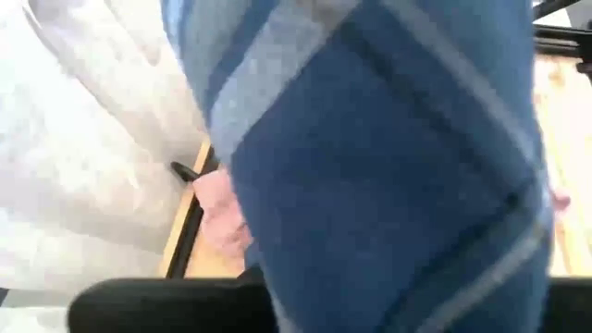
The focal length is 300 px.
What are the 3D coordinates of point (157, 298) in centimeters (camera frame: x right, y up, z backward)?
(-1.6, -1.5, -3.5)

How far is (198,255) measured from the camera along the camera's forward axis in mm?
472

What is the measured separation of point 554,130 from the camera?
56.7 centimetres

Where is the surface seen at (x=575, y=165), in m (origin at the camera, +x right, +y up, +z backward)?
(0.498, 0.008, -0.532)

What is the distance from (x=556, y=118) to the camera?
22.84 inches

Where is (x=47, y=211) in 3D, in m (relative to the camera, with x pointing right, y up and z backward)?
(-0.272, -0.046, -0.321)

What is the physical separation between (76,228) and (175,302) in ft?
1.334

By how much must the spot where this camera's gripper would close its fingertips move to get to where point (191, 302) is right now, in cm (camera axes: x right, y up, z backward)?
(-2.3, 0.4, 7.5)

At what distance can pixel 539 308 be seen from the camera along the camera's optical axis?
0.120ft

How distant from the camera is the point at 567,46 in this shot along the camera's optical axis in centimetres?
64.7

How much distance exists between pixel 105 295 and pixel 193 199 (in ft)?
1.558

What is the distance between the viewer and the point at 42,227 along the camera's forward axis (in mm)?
318

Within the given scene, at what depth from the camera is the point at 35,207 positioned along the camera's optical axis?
311 millimetres

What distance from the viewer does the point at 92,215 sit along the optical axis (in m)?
0.366

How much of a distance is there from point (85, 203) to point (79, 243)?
4.8cm

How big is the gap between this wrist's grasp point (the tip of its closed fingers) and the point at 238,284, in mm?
77

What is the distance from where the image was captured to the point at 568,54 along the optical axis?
65.1cm
